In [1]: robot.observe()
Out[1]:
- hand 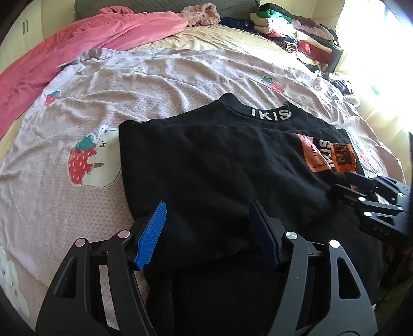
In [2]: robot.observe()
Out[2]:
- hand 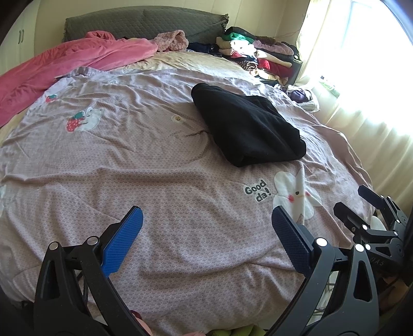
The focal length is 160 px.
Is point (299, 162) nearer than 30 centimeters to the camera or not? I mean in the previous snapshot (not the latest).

Yes

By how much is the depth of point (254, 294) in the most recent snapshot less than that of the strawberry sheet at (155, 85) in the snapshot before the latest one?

11.5 centimeters

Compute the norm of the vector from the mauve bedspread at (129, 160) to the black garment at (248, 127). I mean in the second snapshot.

19.4 centimeters

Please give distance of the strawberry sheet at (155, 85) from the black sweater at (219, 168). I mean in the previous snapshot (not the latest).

19.9 centimeters

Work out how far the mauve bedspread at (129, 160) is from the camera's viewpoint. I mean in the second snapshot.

21.6 centimeters

